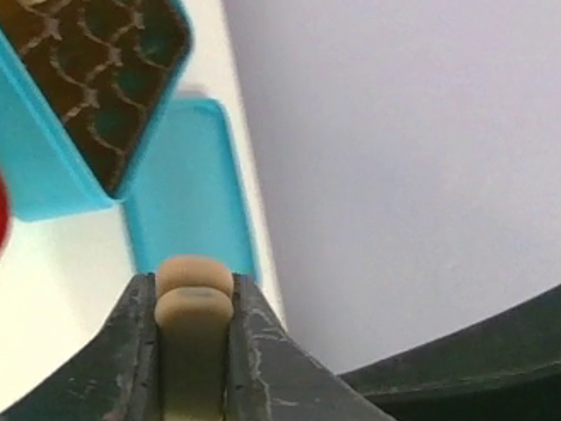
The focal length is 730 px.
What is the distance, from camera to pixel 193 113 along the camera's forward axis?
60.6 centimetres

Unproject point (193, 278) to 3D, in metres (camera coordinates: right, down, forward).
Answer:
(-0.016, 0.012, 0.129)

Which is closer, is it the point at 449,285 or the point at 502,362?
the point at 502,362

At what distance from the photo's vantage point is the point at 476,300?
738 mm

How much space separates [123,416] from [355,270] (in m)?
0.700

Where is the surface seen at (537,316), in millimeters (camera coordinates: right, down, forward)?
(54, 22, 161)

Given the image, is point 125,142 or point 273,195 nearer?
point 125,142

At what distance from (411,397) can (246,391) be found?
0.261 feet

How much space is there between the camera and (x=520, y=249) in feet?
2.353

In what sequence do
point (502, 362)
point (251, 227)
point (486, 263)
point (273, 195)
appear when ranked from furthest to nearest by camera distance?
1. point (273, 195)
2. point (486, 263)
3. point (251, 227)
4. point (502, 362)

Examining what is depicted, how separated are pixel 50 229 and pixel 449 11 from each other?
452mm

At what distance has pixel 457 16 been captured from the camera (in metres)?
0.696

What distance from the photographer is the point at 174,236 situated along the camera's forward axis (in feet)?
1.788

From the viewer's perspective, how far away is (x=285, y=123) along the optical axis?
2.504 feet

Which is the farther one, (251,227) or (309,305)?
(309,305)

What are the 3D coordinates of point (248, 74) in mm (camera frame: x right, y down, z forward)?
(-36, -143, 765)

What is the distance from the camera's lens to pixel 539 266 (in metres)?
0.715

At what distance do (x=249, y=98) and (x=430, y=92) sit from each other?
0.600 ft

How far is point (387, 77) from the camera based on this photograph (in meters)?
0.725

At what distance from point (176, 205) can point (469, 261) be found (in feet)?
1.058

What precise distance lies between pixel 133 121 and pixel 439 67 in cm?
37.9

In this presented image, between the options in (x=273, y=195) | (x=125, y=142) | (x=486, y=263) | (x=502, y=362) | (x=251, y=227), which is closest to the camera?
(x=502, y=362)

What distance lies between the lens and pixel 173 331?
0.376 feet
